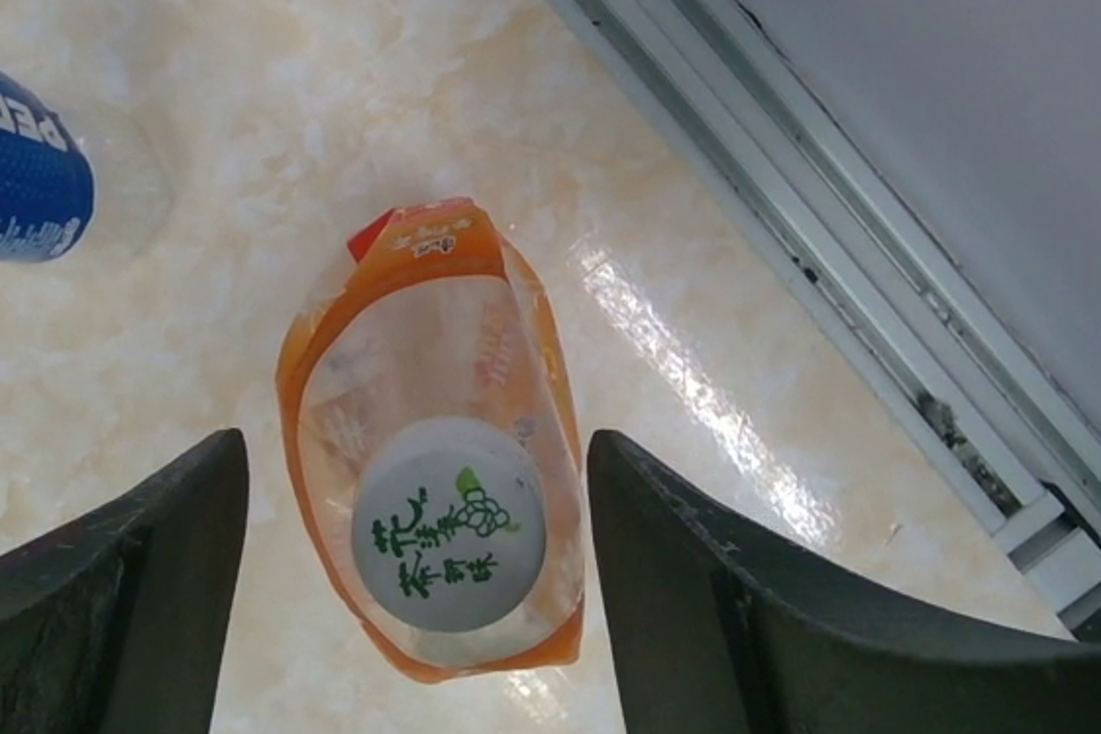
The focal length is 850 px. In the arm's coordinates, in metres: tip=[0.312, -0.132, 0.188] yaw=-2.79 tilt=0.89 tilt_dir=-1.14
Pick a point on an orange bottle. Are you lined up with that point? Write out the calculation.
Orange bottle: pixel (424, 399)
Where the gripper would land if lowered vertically: (417, 444)
Gap right in the picture ≈ 0.001 m
Gap up in the picture ≈ 0.008 m
Picture right, in the arm's axes = (cos(yaw), sin(yaw)) = (cos(-2.79), sin(-2.79)) = (-0.939, -0.344)
Picture up, in the arm's axes = (-sin(yaw), cos(yaw)) = (0.344, -0.939)
Move = gap right * picture right + gap up * picture up = 0.001 * (-0.939, -0.344) + 0.008 * (0.344, -0.939) = (0.002, -0.008) m
New position = tip + move = (0.312, -0.132) + (0.002, -0.008) = (0.314, -0.140) m
Distance to move = sqrt(0.002^2 + (-0.008)^2) = 0.008 m
Lined up (within 0.02 m)? 0.008 < 0.02, so yes
